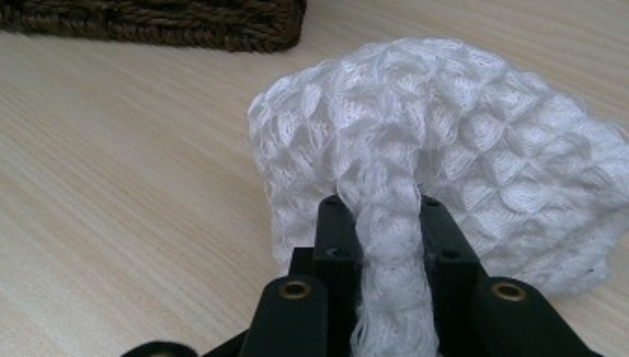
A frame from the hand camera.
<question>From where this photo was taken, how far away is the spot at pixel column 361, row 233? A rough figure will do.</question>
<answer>83 millimeters</answer>
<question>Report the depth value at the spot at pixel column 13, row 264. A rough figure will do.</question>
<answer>142 millimeters</answer>
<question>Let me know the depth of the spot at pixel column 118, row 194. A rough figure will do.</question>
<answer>157 millimeters</answer>
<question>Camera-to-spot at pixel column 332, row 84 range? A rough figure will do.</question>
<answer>98 millimeters</answer>
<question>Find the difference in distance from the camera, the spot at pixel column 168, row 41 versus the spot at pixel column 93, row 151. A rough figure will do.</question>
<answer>33 millimeters</answer>
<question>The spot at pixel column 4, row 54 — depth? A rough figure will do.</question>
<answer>197 millimeters</answer>
